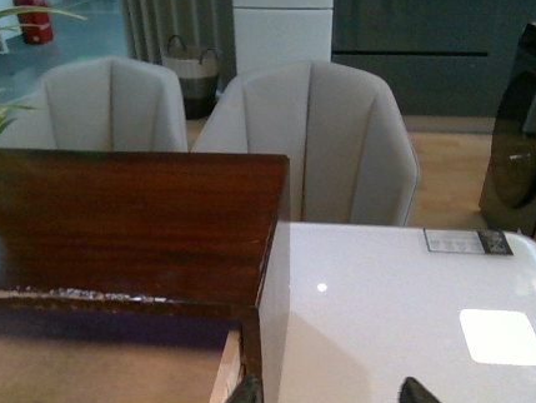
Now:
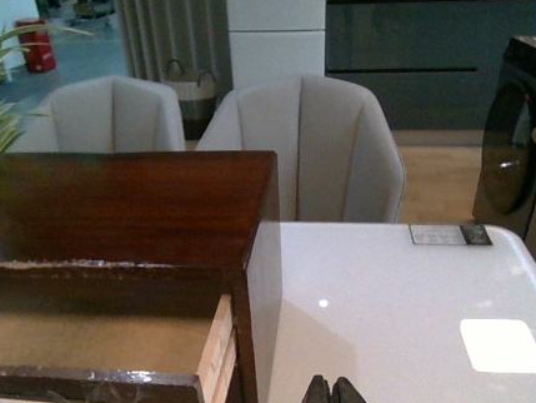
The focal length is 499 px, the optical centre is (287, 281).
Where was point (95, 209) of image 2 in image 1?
[88, 223]
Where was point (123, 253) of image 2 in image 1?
[117, 281]
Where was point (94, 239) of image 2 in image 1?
[85, 263]
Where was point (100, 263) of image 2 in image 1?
[91, 295]
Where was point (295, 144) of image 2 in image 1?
[303, 134]
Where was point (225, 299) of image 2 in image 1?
[233, 337]
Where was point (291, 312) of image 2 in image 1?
[299, 326]
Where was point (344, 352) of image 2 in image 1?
[355, 373]
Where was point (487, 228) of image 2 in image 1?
[507, 235]
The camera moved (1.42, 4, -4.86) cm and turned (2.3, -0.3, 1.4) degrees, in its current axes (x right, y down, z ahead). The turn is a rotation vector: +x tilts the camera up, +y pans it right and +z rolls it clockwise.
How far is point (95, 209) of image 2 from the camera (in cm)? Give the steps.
Match in image 1: (88, 223)
Lens distortion: small
With the camera's turn undone = (88, 223) rotated by (-2.3, 0.3, -1.4) degrees = (91, 248)
Parallax in y = 248 - 209 = 39 px
Pixels from centre = 248 - 281 = -33 px
Depth = (focal length × move down - pixels from centre × move ahead) / parallax = (499 × 4 - (-33) × (-4.86)) / 39 = (1996 - 160.38) / 39 = 1835.62 / 39 = 47.1 cm
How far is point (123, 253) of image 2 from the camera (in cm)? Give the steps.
Match in image 1: (117, 281)
Lens distortion: small
With the camera's turn undone = (117, 281) rotated by (-2.3, 0.3, -1.4) degrees = (120, 305)
Parallax in y = 305 - 253 = 52 px
Pixels from centre = 305 - 281 = 24 px
Depth = (focal length × move down - pixels from centre × move ahead) / parallax = (499 × 4 - 24 × (-4.86)) / 52 = (1996 - (-116.64)) / 52 = 2112.64 / 52 = 40.6 cm
